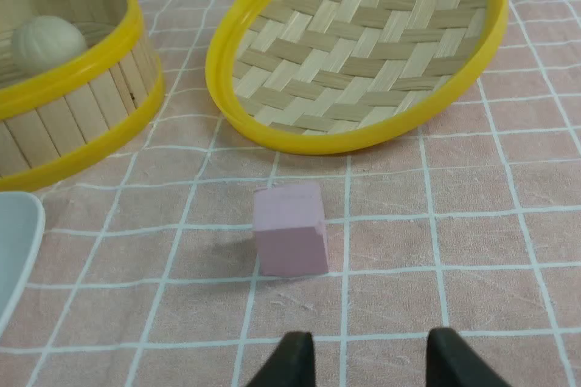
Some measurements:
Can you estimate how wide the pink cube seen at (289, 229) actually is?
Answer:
3.5 centimetres
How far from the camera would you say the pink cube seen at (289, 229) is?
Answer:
26.6 centimetres
